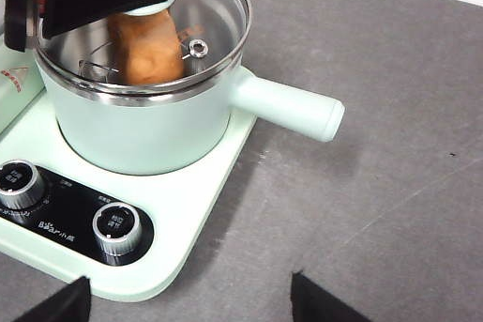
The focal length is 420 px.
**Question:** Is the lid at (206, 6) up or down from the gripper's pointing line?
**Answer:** up

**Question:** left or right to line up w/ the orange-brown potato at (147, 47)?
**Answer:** left

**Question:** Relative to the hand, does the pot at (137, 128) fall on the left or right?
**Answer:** left

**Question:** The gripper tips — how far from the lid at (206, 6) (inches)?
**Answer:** 10.6 inches

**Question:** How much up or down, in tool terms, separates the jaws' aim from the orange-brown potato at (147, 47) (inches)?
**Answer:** up 2.2 inches

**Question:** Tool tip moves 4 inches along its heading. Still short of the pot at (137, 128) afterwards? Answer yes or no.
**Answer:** yes

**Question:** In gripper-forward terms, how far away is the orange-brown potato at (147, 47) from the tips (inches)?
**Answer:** 8.6 inches

